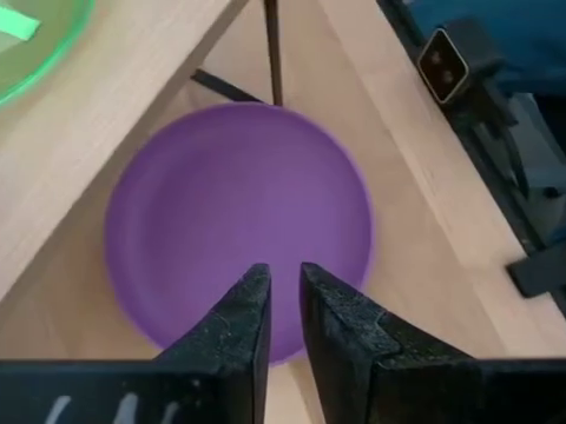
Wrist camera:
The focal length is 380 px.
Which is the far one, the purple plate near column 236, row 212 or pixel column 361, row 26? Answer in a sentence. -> Of the pair the purple plate near column 236, row 212 and pixel column 361, row 26, the one farther out is pixel column 361, row 26.
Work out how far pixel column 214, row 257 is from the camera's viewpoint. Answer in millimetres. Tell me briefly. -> The depth of pixel column 214, row 257 is 284 millimetres.
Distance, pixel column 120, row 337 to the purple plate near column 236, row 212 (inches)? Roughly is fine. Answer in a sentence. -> As the crow flies, pixel column 120, row 337 to the purple plate near column 236, row 212 is 5 inches.
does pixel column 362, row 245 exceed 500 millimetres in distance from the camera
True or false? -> False
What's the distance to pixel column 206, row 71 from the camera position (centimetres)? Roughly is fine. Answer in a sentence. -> From where the picture was taken, pixel column 206, row 71 is about 33 centimetres away.
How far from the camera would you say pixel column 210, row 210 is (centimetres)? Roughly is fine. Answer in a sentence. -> The z-distance from the camera to pixel column 210, row 210 is 29 centimetres.
